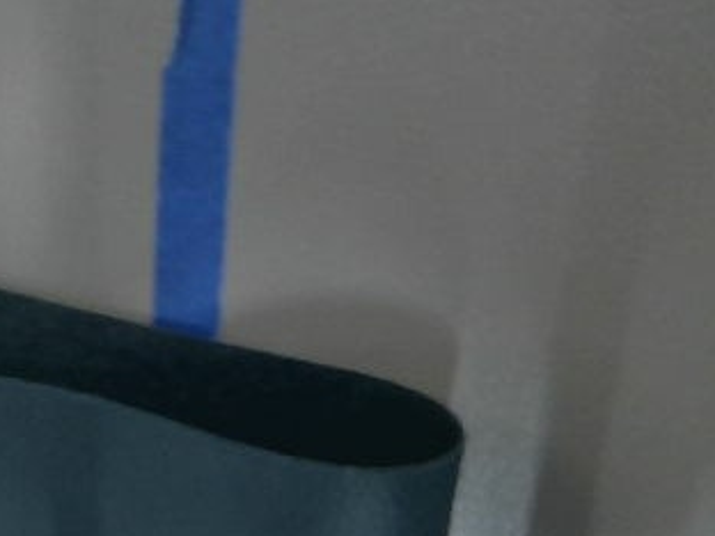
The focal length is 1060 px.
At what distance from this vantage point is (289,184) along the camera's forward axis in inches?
5.81

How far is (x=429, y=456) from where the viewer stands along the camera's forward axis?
0.156m

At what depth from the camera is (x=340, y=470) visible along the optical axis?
5.75 inches

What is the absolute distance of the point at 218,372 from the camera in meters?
0.157

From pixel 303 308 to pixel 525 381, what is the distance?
0.033 meters

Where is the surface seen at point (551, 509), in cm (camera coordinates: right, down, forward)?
(2.8, 3.6, 16.1)

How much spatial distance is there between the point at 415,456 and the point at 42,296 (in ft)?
0.200

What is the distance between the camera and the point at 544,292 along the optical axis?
14.9 cm

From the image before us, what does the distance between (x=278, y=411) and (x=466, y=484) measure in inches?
1.18

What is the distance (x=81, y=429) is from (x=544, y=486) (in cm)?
6.9

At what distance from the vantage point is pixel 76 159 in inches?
5.86

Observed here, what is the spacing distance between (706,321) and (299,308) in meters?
0.055

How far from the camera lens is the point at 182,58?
0.143m

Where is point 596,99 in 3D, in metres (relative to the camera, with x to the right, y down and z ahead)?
(0.030, -0.021, 0.140)

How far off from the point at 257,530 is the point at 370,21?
73 mm

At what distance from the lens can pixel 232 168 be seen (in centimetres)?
14.7

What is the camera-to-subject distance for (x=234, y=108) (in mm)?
144

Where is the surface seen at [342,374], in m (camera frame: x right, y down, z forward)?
(-0.002, 0.016, 0.155)
